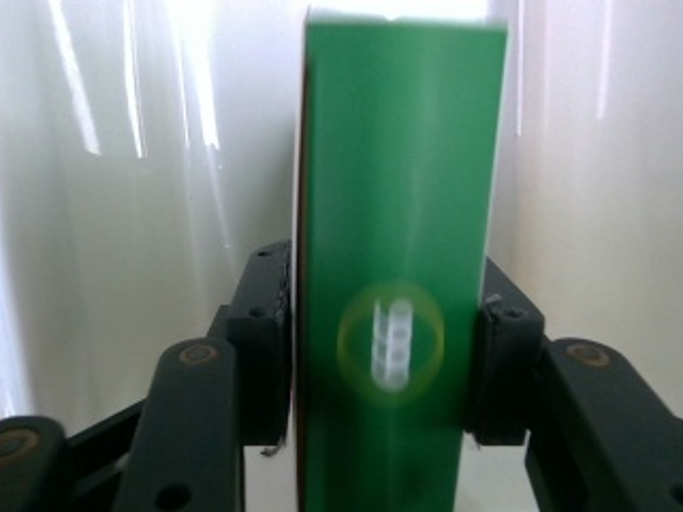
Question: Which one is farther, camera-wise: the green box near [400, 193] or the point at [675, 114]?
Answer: The point at [675, 114].

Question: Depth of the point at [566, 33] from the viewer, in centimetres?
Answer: 20.7 centimetres.

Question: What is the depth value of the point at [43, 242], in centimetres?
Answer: 19.9 centimetres.

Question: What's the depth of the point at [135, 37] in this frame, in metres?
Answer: 0.187 metres.

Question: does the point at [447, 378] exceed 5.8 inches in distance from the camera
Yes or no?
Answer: No.

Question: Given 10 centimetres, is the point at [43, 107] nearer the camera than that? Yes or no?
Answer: No.

